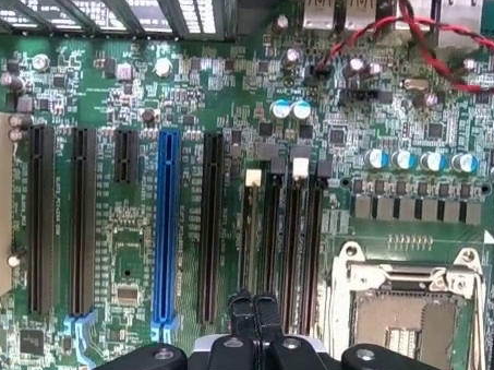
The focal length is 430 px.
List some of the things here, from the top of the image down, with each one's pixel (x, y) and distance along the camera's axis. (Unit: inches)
1. blue silver capacitor: [280, 108], 7.6 in
2. black RAM slot: [127, 146], 7.7 in
3. blue PCIe slot: [169, 150], 7.8 in
4. black PCIe slot: [84, 158], 7.7 in
5. black PCIe slot: [213, 162], 7.7 in
6. black PCIe slot: [272, 195], 7.9 in
7. black PCIe slot: [315, 202], 7.8 in
8. black PCIe slot: [40, 204], 7.8 in
9. black PCIe slot: [291, 227], 7.9 in
10. black PCIe slot: [247, 267], 8.1 in

